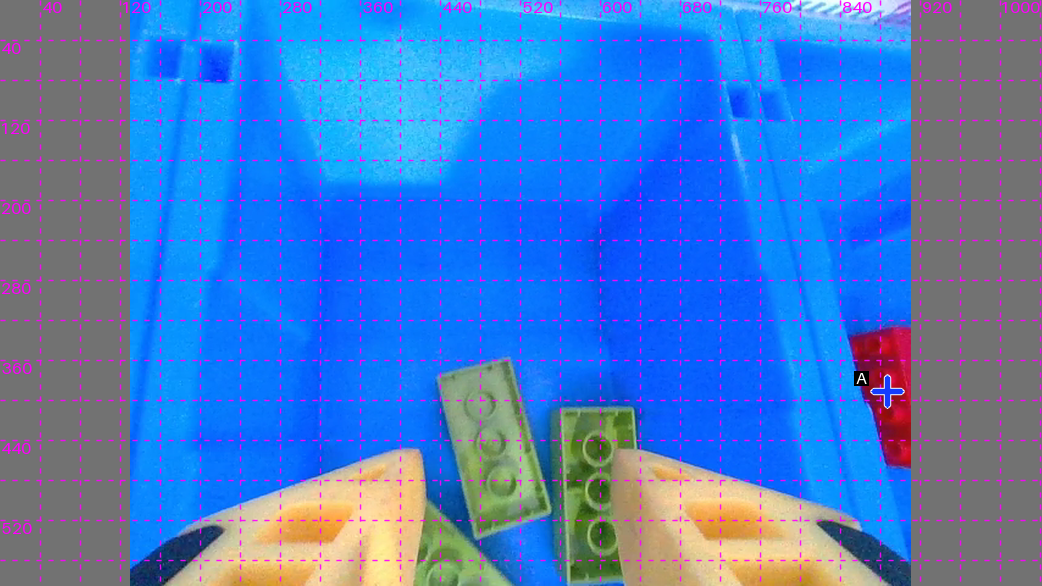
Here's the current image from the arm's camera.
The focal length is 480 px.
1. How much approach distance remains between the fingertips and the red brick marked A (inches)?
About 4.5 inches.
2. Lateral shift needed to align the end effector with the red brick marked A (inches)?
Right by 7.0 inches.
